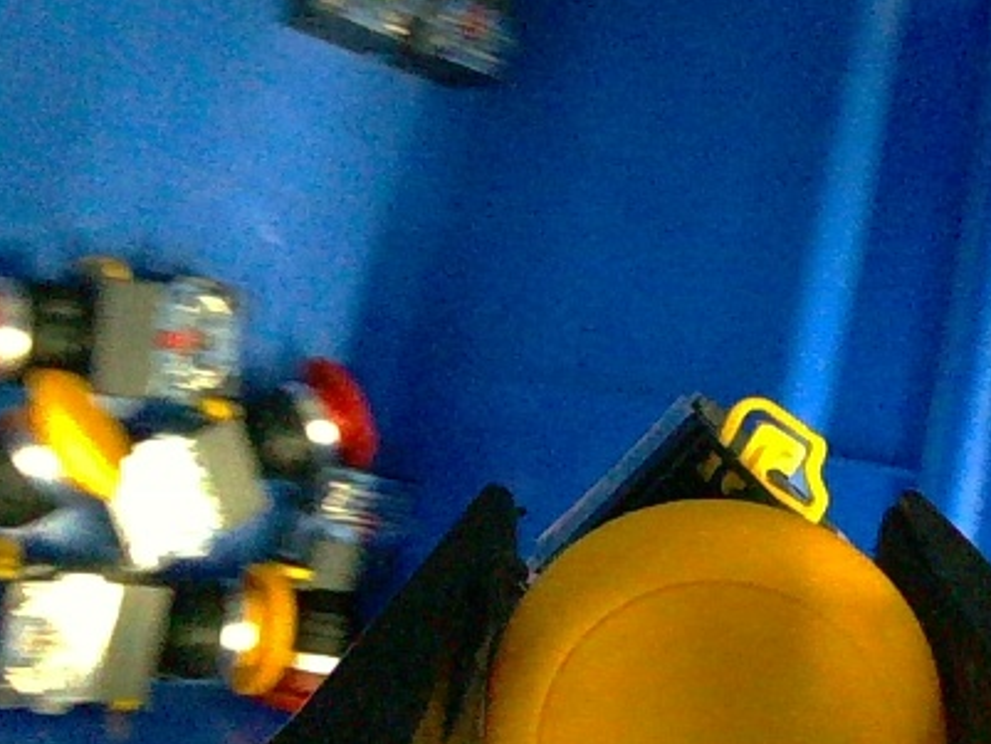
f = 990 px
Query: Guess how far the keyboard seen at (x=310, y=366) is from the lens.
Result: not found
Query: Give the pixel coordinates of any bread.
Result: not in this picture
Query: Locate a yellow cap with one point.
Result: (x=72, y=428)
